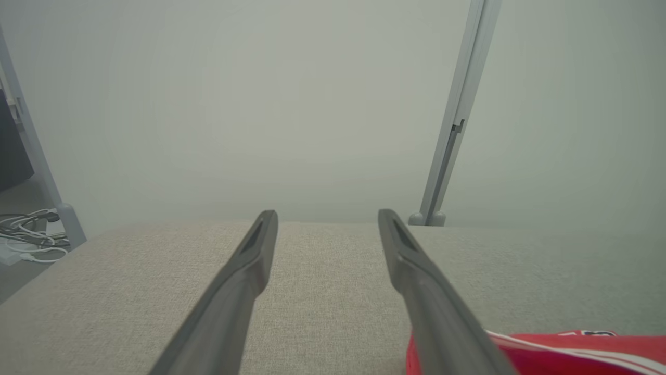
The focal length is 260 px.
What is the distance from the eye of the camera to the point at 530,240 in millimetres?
403

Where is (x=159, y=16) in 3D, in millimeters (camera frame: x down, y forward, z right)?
(-364, 488, -348)

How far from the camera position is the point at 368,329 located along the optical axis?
0.226 m

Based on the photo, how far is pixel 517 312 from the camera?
25.4 cm

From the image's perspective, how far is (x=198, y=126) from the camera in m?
0.583

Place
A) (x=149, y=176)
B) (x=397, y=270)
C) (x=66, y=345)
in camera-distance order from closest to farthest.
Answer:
(x=397, y=270)
(x=66, y=345)
(x=149, y=176)

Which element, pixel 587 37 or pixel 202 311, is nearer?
pixel 202 311

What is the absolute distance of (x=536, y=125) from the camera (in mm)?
647

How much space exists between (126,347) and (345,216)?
0.561 m

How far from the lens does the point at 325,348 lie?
0.209m

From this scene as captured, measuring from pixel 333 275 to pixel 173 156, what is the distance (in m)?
0.536

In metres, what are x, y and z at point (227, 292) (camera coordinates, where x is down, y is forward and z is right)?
(0.025, 0.067, -0.028)

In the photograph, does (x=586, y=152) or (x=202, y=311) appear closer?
(x=202, y=311)

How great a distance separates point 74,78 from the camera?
513mm

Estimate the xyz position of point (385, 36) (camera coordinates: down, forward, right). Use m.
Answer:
(-0.347, 0.539, 0.112)

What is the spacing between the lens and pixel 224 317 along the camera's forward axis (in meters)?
0.061

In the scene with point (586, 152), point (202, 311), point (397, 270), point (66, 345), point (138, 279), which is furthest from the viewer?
point (586, 152)

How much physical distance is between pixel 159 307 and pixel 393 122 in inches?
22.47

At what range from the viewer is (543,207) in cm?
75.5

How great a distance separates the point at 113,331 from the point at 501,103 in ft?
2.679

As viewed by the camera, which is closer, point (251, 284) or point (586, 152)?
point (251, 284)

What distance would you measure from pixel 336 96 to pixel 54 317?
569 mm

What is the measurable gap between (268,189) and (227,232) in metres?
0.306
